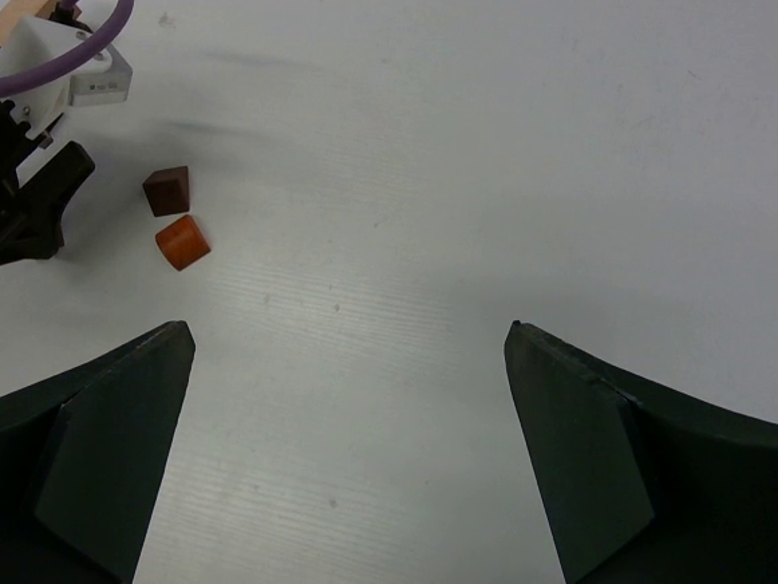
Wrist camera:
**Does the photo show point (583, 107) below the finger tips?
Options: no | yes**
no

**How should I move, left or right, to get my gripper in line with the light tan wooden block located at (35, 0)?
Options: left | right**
left

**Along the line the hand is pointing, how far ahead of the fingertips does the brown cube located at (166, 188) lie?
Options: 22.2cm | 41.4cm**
22.2cm

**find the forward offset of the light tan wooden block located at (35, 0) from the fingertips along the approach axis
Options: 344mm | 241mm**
344mm

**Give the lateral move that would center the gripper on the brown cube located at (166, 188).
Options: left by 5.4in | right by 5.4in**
left by 5.4in

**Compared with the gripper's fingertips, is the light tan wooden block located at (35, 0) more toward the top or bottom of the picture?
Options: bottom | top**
top

